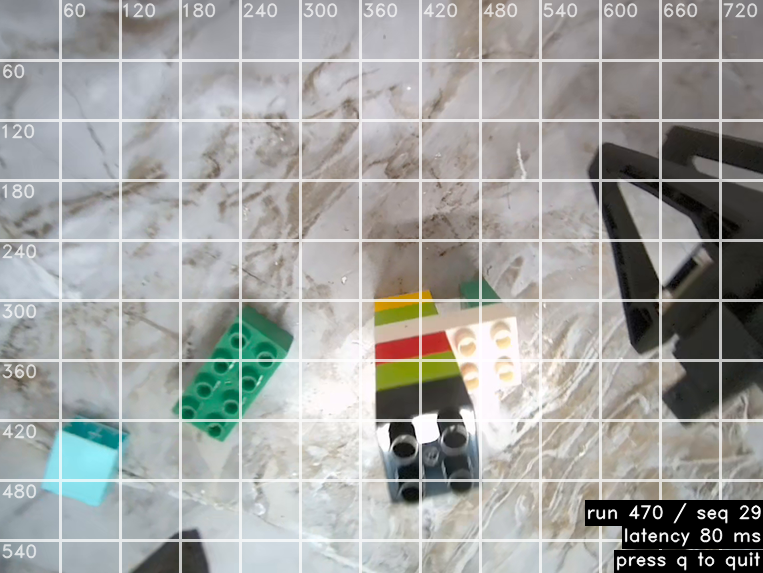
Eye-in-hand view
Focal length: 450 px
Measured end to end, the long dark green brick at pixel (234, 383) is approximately 2.7 inches.
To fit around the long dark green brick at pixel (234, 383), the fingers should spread 1.2 inches.
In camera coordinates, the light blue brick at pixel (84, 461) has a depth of 9.7 inches.
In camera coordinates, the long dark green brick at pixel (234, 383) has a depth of 9.3 inches.
